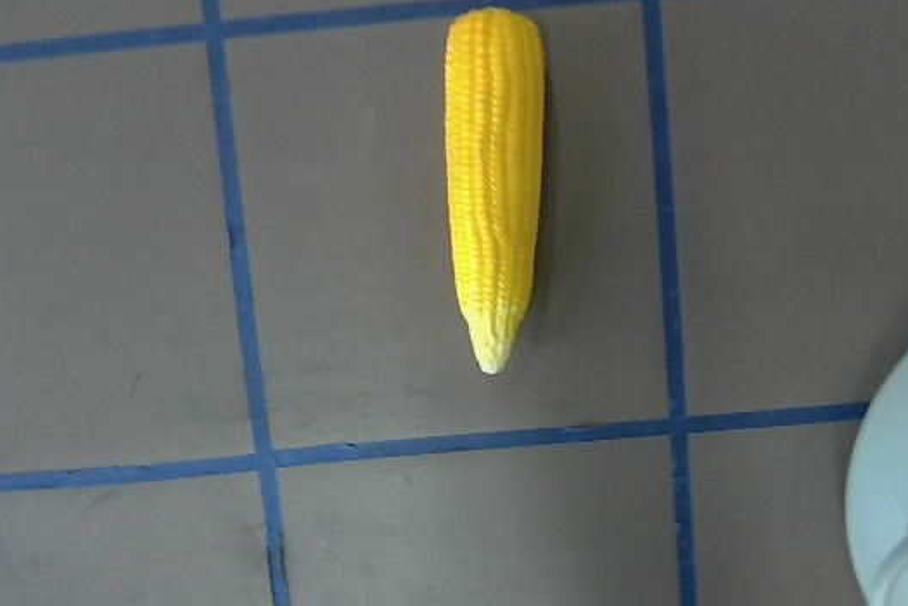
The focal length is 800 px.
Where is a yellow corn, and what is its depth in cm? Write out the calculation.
Position in the image: (495, 47)
Endpoints: (448, 191), (538, 191)
Apparent size = 538 − 448 = 90 px
True size ≈ 4.6 cm
Depth = focal length × true size / apparent size = 800 × 4.6 / 90 = 40.9 cm
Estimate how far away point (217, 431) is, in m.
0.463
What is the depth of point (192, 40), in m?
0.439
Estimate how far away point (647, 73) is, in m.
0.437
